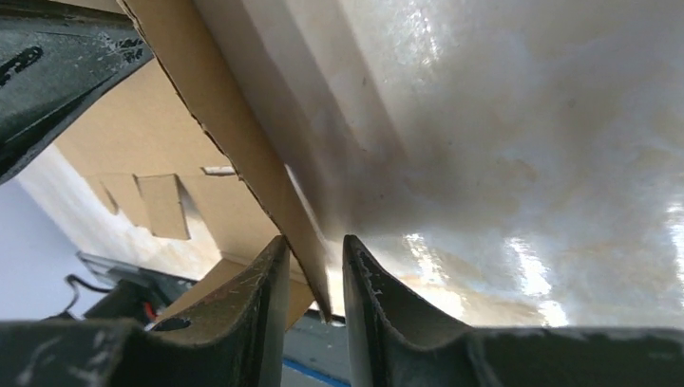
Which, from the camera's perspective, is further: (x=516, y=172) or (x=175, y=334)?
(x=516, y=172)

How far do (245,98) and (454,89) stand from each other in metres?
0.074

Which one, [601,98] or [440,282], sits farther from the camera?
[440,282]

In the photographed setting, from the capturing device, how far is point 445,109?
0.096 m

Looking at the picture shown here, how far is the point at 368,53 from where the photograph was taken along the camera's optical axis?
0.323 ft

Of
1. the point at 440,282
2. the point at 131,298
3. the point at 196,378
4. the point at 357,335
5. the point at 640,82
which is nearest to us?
the point at 196,378

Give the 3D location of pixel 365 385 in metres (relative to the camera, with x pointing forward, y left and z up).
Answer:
(0.078, -0.004, -0.036)

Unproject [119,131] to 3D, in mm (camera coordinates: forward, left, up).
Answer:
(221, 123, 34)

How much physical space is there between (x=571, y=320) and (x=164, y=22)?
0.456 ft

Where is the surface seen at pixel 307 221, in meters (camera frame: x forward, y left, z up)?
(0.159, 0.014, -0.011)

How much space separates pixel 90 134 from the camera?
253 millimetres

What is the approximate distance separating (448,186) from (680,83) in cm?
5.3

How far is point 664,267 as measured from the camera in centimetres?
8.9

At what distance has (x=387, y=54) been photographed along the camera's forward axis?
0.096 m

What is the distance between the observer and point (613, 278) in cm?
9.9

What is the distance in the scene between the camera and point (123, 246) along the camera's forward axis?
0.434 m

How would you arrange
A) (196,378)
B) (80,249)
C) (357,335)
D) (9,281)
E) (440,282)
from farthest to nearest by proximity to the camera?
(80,249)
(9,281)
(440,282)
(357,335)
(196,378)

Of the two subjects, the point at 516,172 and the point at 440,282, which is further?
the point at 440,282

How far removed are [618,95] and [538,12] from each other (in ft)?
0.067

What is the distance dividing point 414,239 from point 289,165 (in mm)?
51

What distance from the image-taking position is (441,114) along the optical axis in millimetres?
98

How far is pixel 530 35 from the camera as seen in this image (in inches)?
2.97

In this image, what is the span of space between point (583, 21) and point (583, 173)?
0.104 feet
